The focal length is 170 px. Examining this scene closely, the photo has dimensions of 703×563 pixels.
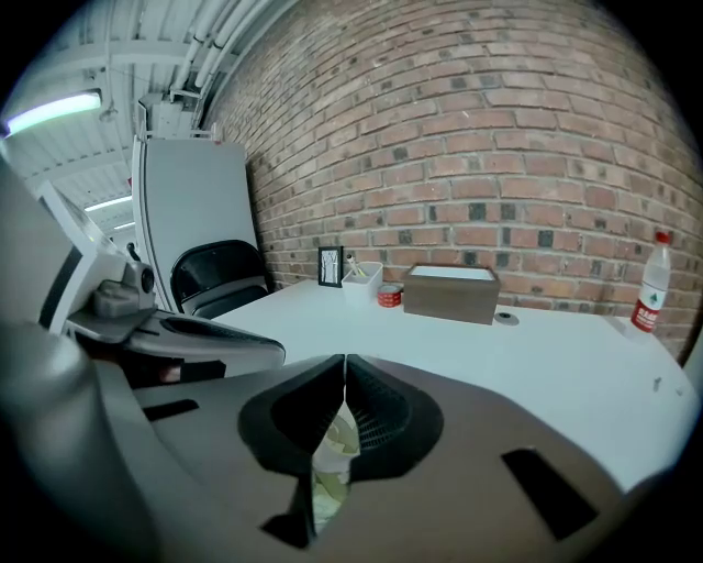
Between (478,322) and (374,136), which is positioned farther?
(374,136)

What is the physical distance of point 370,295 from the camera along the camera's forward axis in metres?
0.454

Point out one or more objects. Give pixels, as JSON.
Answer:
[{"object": "pale green pack", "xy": [336, 451]}]

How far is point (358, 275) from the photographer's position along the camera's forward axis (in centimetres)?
50.9

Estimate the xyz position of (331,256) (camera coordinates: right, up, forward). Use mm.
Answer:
(-73, 76, 606)

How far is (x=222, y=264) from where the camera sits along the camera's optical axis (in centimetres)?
62.3

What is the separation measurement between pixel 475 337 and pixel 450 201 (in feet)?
1.036

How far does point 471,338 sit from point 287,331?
38.9cm

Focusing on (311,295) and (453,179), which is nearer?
(453,179)

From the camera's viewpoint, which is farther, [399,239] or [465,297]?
[399,239]

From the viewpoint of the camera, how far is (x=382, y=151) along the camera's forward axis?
0.401 m

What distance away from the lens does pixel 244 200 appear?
0.712m

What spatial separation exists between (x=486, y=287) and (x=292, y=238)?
72.9cm

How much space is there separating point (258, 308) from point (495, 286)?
2.059 feet

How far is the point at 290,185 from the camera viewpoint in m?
0.637

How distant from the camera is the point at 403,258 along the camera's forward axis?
47.5cm

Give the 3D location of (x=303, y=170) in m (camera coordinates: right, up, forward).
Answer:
(-0.186, 0.419, 0.575)

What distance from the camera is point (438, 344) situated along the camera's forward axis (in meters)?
0.264
